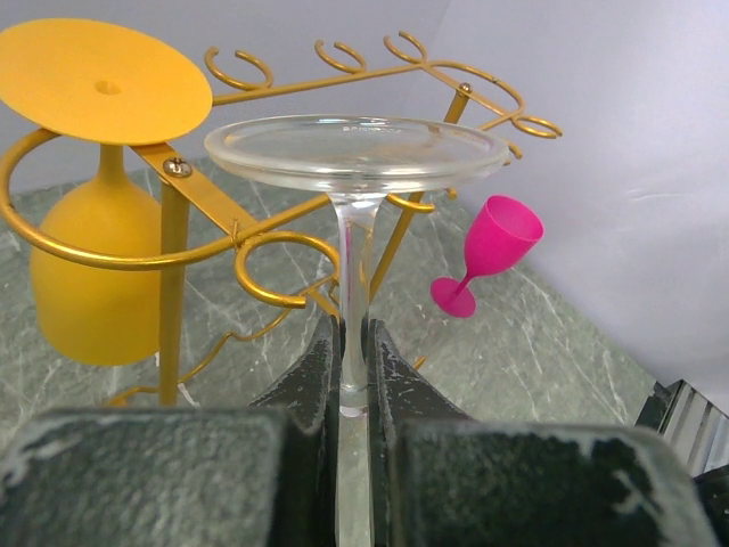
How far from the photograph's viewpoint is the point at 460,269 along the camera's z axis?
2.382ft

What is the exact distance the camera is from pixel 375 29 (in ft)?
2.37

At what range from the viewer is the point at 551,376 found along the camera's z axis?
63.4 cm

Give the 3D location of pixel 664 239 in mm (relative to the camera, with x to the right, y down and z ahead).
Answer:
(462, -56, 677)

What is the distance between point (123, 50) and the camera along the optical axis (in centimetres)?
18.1

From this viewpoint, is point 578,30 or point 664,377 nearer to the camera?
point 578,30

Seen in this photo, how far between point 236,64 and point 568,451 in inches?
26.60

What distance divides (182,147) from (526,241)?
499 mm

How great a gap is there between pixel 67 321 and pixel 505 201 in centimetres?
50.9

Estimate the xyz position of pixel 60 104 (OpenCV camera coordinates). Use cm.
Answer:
(-10.4, -5.9, 15.2)

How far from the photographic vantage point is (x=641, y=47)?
0.62m

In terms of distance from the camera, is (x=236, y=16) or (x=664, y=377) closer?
(x=236, y=16)

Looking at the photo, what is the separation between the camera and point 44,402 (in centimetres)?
39.1

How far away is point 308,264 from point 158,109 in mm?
448

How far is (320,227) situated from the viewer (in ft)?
2.22

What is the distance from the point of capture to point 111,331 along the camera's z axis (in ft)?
0.80

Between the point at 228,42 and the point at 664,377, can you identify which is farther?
the point at 664,377
